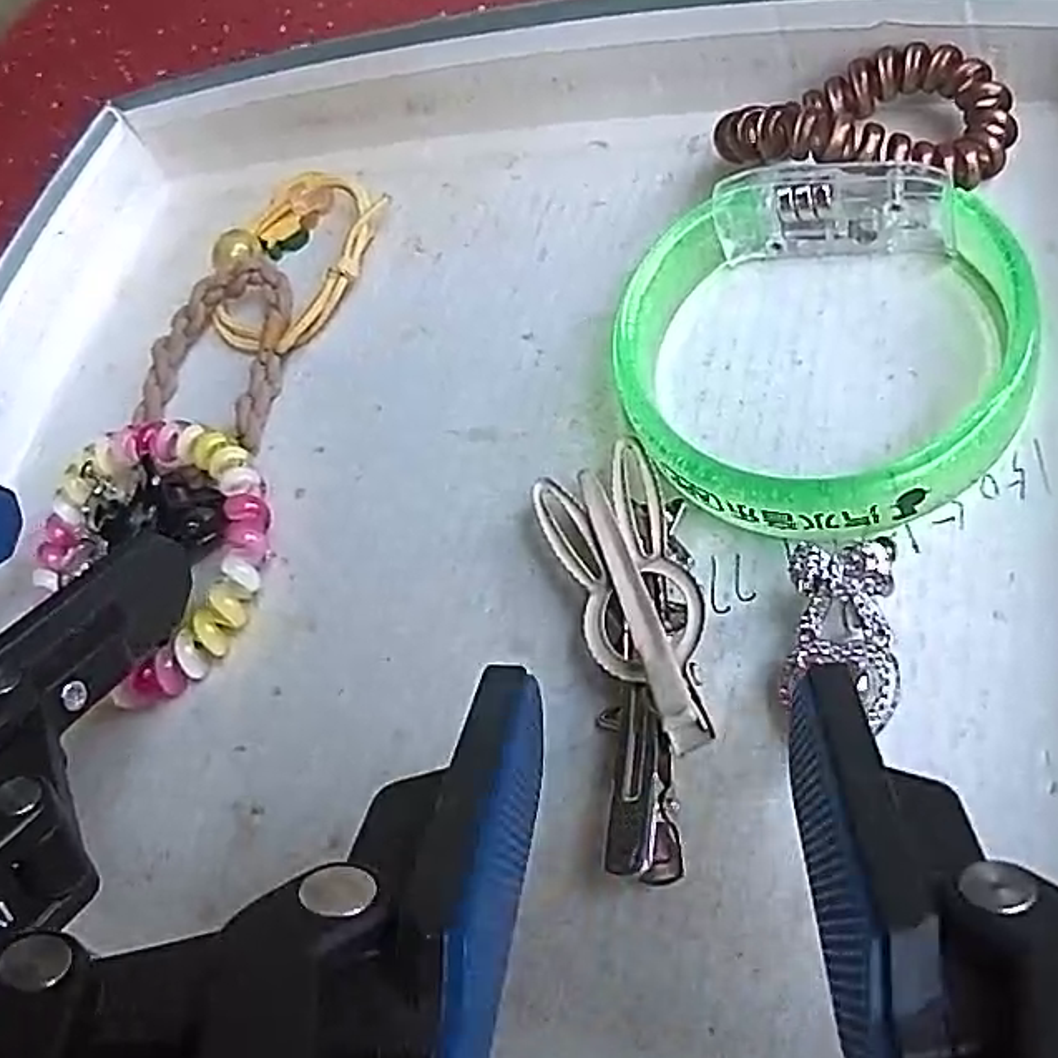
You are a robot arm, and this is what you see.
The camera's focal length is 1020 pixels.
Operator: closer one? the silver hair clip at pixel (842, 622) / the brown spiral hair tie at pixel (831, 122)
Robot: silver hair clip
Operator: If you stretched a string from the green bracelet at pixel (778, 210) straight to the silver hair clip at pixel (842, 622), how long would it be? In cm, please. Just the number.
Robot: 8.2
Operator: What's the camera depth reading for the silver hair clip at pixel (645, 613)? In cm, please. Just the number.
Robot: 15.6
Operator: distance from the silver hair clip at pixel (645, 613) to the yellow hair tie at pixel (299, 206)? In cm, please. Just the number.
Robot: 15.2
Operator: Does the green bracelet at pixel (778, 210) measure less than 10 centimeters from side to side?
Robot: yes
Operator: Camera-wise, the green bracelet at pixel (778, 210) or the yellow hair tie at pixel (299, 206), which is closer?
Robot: green bracelet
